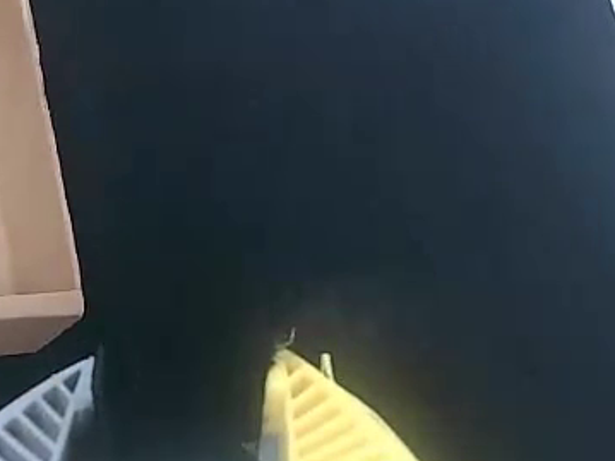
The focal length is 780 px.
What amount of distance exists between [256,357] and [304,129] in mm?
133

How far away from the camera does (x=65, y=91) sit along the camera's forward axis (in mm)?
331

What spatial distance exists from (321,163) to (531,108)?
0.635 ft

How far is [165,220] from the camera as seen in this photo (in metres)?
0.330

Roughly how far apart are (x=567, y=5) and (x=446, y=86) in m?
0.187

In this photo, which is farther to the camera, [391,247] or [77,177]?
[391,247]

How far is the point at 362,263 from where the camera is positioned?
386 millimetres

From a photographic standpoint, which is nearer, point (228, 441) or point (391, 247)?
point (228, 441)

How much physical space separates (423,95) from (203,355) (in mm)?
236

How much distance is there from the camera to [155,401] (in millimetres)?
289

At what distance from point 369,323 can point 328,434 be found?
26.1 cm

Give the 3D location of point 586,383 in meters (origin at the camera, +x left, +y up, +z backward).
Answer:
(-0.147, -0.082, -0.439)

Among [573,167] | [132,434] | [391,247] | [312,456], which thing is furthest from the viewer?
[573,167]

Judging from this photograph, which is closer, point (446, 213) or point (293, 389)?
point (293, 389)

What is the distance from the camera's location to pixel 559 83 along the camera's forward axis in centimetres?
56.5

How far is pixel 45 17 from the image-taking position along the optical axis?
0.344 m

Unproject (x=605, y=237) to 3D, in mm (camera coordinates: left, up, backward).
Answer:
(-180, -5, -512)

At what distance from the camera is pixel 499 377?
40.3 centimetres

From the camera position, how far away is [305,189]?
38.6cm

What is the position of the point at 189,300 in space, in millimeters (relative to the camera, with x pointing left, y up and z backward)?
(48, -29, -318)

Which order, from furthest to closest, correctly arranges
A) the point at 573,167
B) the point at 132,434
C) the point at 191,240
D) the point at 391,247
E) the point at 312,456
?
the point at 573,167 → the point at 391,247 → the point at 191,240 → the point at 132,434 → the point at 312,456

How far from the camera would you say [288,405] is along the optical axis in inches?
4.60

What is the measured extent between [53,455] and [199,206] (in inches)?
9.65
